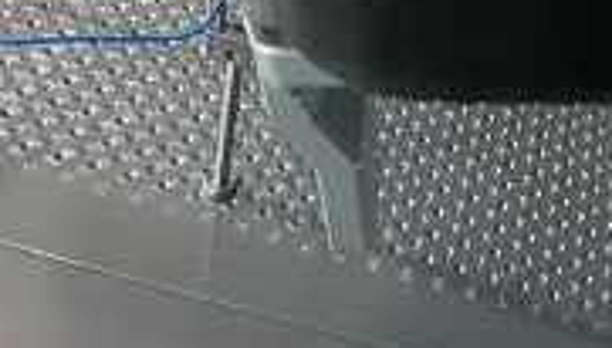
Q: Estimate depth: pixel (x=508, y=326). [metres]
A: Estimated at 0.590 meters.
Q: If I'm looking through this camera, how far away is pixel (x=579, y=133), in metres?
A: 0.712 meters or so.
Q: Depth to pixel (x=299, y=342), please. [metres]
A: About 0.564 meters.
